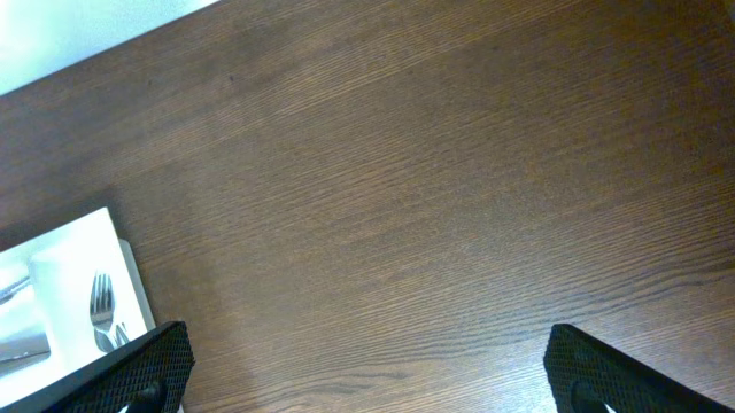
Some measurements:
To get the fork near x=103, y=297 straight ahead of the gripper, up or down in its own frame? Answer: Down.
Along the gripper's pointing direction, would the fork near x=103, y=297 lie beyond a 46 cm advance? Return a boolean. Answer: False
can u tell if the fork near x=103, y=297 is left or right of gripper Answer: Left.
